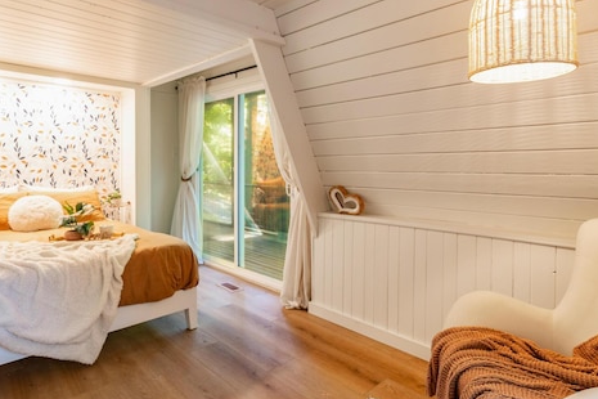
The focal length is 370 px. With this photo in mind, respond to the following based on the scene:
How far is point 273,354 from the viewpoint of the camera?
2404 mm

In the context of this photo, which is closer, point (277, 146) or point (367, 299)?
point (367, 299)

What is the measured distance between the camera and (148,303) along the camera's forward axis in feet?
8.10

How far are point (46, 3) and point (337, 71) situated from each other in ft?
5.39

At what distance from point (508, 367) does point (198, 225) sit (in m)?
3.59

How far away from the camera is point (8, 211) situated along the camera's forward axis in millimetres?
2936

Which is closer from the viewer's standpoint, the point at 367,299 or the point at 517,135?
the point at 517,135

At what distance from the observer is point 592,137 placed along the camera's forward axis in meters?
1.67

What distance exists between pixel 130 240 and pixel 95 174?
1.83m

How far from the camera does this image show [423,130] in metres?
2.15

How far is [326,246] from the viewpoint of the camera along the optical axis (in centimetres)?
296

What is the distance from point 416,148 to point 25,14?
95.3 inches

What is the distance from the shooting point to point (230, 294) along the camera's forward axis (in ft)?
11.4

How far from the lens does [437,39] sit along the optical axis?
1.77 meters

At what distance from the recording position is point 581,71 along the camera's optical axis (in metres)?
1.54

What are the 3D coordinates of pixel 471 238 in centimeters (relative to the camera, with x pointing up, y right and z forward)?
(-22, 98, 218)

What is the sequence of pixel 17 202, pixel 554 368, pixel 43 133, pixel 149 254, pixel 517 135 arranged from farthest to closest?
pixel 43 133 > pixel 17 202 > pixel 149 254 > pixel 517 135 > pixel 554 368

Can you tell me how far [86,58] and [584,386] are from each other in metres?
3.58

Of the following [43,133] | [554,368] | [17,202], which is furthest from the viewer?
[43,133]

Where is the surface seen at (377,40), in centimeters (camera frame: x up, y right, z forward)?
(86, 42, 196)

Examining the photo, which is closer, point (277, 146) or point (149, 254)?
point (149, 254)

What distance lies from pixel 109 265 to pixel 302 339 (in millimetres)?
1343

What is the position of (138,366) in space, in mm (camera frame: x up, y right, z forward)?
(-969, -947, 2236)
